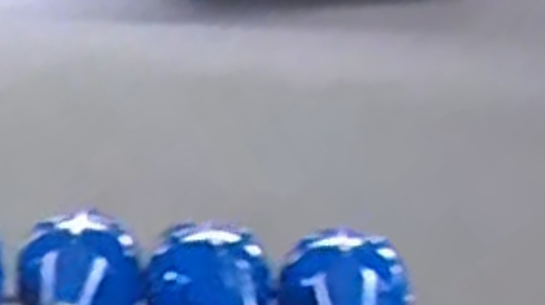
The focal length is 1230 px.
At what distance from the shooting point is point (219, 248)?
85.1 cm

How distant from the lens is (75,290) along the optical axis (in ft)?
2.852

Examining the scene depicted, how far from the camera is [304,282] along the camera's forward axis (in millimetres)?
842

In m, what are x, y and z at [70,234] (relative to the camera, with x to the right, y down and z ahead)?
(-0.143, 0.059, 0.864)

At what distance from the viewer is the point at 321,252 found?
2.785 feet

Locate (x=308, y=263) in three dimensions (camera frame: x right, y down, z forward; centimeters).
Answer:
(2.4, 7.6, 85.2)

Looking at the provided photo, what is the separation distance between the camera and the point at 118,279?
2.900 feet

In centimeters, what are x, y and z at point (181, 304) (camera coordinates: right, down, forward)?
(-6.3, 10.5, 85.1)

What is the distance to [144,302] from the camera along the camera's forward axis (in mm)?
880

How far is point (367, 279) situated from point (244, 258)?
8.4cm

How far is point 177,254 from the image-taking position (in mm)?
863

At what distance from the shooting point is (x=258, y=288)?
85.4cm

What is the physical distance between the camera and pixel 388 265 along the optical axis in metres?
0.860
